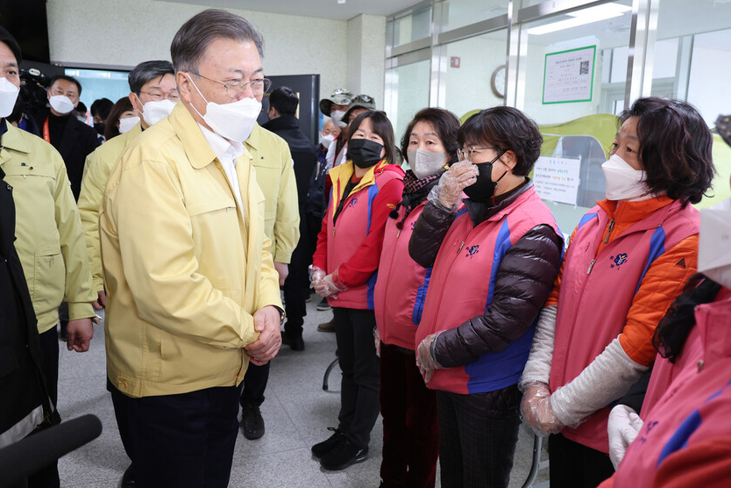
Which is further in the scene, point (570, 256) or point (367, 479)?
point (367, 479)

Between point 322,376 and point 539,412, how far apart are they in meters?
2.25

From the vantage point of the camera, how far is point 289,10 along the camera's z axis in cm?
660

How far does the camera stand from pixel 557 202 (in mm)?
3881

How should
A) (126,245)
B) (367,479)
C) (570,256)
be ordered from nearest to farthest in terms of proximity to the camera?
(126,245) → (570,256) → (367,479)

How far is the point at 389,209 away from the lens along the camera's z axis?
2.37m

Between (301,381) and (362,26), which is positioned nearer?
(301,381)

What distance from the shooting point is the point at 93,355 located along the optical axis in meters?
3.71

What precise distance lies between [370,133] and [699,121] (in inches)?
58.7

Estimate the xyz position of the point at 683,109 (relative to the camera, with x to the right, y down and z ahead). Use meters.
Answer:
(0.82, -0.35, 1.37)

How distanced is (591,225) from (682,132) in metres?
0.34

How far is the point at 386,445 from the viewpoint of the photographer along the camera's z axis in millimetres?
2138

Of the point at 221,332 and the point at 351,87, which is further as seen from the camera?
the point at 351,87

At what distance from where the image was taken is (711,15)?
2941 millimetres

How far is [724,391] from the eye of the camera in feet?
2.17

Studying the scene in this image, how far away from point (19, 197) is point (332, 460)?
1.71m

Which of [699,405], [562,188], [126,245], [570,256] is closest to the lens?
[699,405]

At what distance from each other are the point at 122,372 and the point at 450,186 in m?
1.11

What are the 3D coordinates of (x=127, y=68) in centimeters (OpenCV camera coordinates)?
(-285, -209, 626)

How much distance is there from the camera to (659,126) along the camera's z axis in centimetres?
136

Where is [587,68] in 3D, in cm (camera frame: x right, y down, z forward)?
(155, -123, 369)

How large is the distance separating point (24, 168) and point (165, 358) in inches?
43.1

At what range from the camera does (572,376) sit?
1425mm
